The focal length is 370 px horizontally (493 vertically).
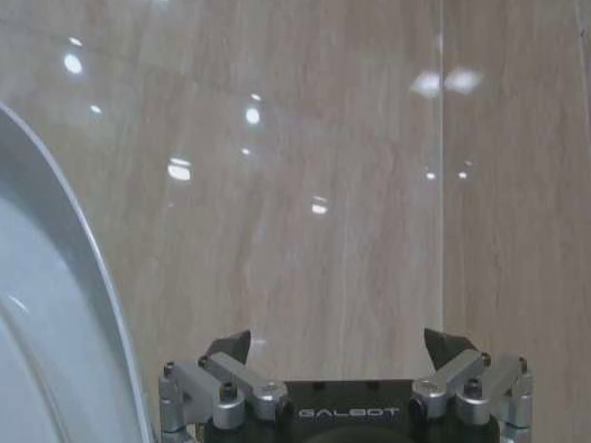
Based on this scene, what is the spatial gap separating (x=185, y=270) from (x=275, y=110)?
214mm

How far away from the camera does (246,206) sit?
1.667 feet

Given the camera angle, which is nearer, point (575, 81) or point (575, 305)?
point (575, 305)

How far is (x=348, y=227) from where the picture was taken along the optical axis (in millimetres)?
534

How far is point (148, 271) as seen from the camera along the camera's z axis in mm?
466

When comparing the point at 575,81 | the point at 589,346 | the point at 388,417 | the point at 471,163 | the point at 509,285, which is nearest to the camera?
the point at 388,417

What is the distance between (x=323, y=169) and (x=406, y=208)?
0.140 meters

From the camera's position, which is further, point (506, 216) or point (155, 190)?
point (155, 190)

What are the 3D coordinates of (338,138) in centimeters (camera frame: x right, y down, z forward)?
(6.7, -9.6, 55.9)

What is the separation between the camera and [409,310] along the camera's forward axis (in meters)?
0.529

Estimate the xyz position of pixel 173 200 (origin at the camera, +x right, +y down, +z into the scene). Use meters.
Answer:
(-0.158, -0.020, 0.488)

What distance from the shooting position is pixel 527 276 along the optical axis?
0.396 m

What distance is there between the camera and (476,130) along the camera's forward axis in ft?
1.729

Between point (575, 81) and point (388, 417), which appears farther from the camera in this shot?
point (575, 81)

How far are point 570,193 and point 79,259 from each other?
1.413 feet

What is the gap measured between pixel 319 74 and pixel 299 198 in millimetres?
160

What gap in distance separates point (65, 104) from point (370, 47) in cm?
44.7

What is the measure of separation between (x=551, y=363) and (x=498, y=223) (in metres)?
0.151

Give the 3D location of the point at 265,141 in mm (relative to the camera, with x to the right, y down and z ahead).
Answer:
(-42, -87, 532)

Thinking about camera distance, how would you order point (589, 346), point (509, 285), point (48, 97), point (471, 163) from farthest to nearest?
point (471, 163), point (48, 97), point (509, 285), point (589, 346)

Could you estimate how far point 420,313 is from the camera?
1.748 feet

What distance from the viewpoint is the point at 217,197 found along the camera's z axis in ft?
1.645

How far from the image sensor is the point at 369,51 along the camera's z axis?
0.605m
